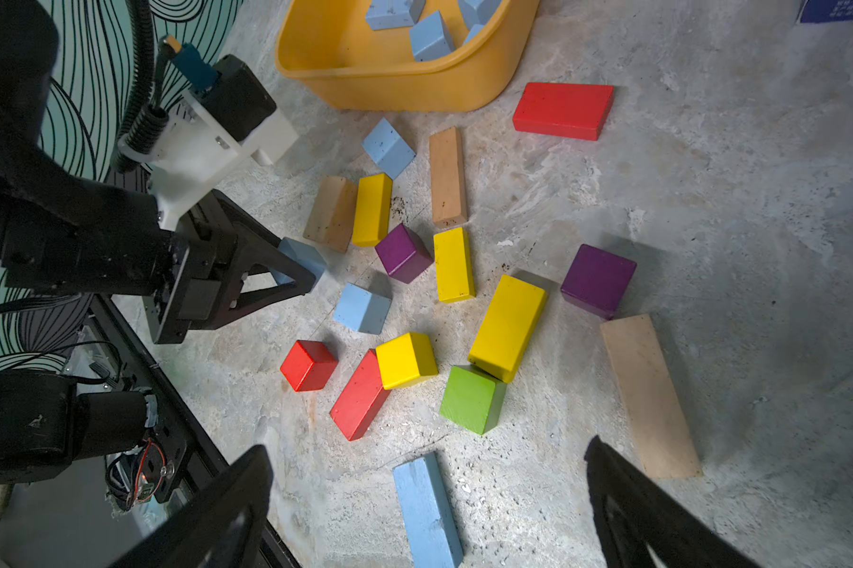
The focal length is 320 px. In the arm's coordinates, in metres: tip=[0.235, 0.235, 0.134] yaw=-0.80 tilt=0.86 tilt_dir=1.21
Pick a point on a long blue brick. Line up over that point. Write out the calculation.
Long blue brick: pixel (433, 539)
Going straight down, the gripper lands at: (512, 420)
Error right in the image: about -0.051 m
Error up in the image: about -0.068 m
Image right, in the arm's axes = (cos(yaw), sin(yaw)) = (cos(-0.80), sin(-0.80)) = (0.697, -0.717)
Image up, in the arm's axes = (-sin(yaw), cos(yaw)) = (0.717, 0.697)
Move = error right * image right + error up * image up = -0.051 * (0.697, -0.717) + (-0.068) * (0.717, 0.697) = (-0.084, -0.011) m
Goal = tip + move = (0.235, 0.235) + (-0.084, -0.011) = (0.151, 0.224) m
Distance to move = sqrt((-0.084)^2 + (-0.011)^2) = 0.085 m
Already lined up (within 0.02 m)? 0.085 >= 0.02, so no
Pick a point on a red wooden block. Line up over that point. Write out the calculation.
Red wooden block: pixel (560, 109)
Going straight down, the gripper lands at: (512, 420)
Error right in the image: about 0.052 m
Error up in the image: about 0.194 m
Image right, in the arm's axes = (cos(yaw), sin(yaw)) = (cos(-0.80), sin(-0.80)) = (0.697, -0.717)
Image up, in the arm's axes = (-sin(yaw), cos(yaw)) = (0.717, 0.697)
Move = error right * image right + error up * image up = 0.052 * (0.697, -0.717) + 0.194 * (0.717, 0.697) = (0.175, 0.098) m
Goal = tip + move = (0.235, 0.235) + (0.175, 0.098) = (0.410, 0.333) m
Distance to move = sqrt(0.175^2 + 0.098^2) = 0.201 m
Already lined up (within 0.02 m)? 0.201 >= 0.02, so no
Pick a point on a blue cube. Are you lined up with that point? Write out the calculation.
Blue cube: pixel (386, 146)
Going straight down, the gripper lands at: (512, 420)
Error right in the image: about -0.083 m
Error up in the image: about 0.199 m
Image right, in the arm's axes = (cos(yaw), sin(yaw)) = (cos(-0.80), sin(-0.80)) = (0.697, -0.717)
Image up, in the arm's axes = (-sin(yaw), cos(yaw)) = (0.717, 0.697)
Move = error right * image right + error up * image up = -0.083 * (0.697, -0.717) + 0.199 * (0.717, 0.697) = (0.085, 0.198) m
Goal = tip + move = (0.235, 0.235) + (0.085, 0.198) = (0.320, 0.433) m
Distance to move = sqrt(0.085^2 + 0.198^2) = 0.215 m
Lined up (within 0.02 m)? 0.215 >= 0.02, so no
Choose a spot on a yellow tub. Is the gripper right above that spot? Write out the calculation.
Yellow tub: pixel (342, 57)
Going straight down, the gripper lands at: (512, 420)
Error right in the image: about -0.159 m
Error up in the image: about 0.346 m
Image right, in the arm's axes = (cos(yaw), sin(yaw)) = (cos(-0.80), sin(-0.80)) = (0.697, -0.717)
Image up, in the arm's axes = (-sin(yaw), cos(yaw)) = (0.717, 0.697)
Move = error right * image right + error up * image up = -0.159 * (0.697, -0.717) + 0.346 * (0.717, 0.697) = (0.137, 0.355) m
Goal = tip + move = (0.235, 0.235) + (0.137, 0.355) = (0.372, 0.590) m
Distance to move = sqrt(0.137^2 + 0.355^2) = 0.381 m
Lined up (within 0.02 m)? 0.381 >= 0.02, so no
